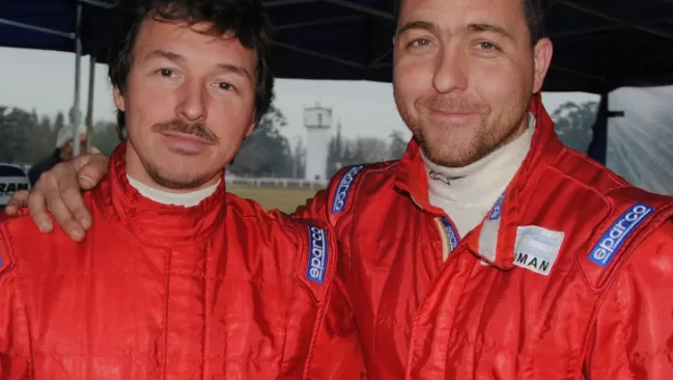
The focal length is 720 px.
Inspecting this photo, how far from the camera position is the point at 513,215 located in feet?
4.72

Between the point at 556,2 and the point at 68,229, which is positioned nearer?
the point at 68,229

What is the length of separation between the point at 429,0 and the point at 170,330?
885 millimetres

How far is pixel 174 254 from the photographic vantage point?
1.53m

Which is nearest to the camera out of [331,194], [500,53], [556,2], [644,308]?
[644,308]

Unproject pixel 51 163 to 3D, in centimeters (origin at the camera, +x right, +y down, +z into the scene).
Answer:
(-292, -27, 735)

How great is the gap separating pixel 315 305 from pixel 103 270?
466 millimetres

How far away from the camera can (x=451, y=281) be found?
145cm

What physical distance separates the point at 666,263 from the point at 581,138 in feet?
20.0

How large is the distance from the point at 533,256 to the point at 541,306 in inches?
3.7

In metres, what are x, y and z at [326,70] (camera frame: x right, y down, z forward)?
(-0.11, -1.24, 7.52)

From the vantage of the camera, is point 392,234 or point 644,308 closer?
point 644,308

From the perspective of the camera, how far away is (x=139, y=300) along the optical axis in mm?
1486

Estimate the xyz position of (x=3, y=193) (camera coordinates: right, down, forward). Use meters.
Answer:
(-1.41, 0.02, 3.02)

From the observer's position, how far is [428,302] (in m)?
1.44

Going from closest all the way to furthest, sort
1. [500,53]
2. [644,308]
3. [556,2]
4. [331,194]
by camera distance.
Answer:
[644,308]
[500,53]
[331,194]
[556,2]

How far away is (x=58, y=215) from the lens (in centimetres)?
151

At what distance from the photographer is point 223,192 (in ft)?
5.44

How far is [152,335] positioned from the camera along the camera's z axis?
1.47m

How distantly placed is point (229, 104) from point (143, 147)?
214mm

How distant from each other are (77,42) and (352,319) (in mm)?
6689

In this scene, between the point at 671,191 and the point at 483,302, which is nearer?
the point at 483,302

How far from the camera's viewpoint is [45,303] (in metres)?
1.45
